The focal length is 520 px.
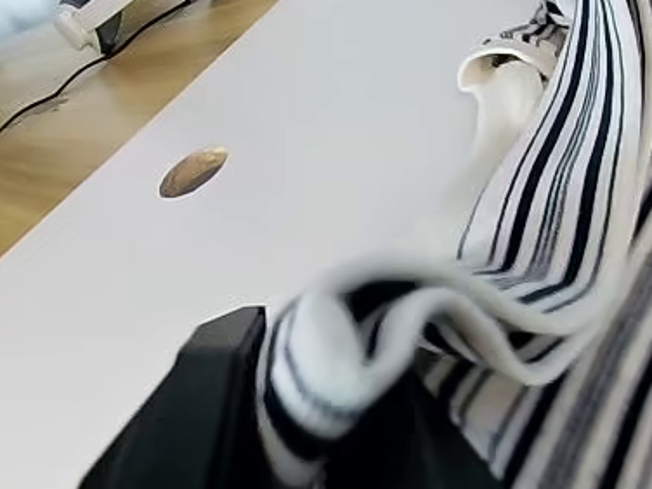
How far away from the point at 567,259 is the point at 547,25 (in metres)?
0.138

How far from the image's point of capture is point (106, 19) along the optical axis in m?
0.637

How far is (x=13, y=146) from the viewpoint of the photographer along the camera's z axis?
59.1 centimetres

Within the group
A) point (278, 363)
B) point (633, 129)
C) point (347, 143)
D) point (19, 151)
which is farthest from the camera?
point (19, 151)

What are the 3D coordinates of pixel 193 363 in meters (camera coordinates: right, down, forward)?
(-0.018, 0.016, 0.068)

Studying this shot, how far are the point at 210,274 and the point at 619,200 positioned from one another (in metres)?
0.159

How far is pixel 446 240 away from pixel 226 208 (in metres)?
0.131

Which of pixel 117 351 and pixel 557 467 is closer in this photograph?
pixel 557 467

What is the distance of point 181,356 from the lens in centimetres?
7.1

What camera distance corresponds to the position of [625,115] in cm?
16.1

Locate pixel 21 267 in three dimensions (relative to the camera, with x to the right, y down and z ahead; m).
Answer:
(-0.195, 0.015, 0.329)

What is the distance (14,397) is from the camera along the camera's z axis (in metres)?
0.228

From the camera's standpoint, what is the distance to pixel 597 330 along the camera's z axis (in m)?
0.131

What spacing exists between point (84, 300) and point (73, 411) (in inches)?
3.02

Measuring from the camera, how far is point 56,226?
35.5 cm

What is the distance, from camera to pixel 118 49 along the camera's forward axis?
0.697 m

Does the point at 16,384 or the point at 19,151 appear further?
the point at 19,151

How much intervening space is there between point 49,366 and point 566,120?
0.233m

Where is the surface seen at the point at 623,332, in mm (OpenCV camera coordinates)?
(73, 22, 131)

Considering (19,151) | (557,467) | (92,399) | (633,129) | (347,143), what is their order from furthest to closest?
(19,151), (347,143), (92,399), (633,129), (557,467)

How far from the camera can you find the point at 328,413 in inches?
2.47

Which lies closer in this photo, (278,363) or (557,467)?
(278,363)

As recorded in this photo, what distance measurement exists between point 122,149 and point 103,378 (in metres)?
0.242
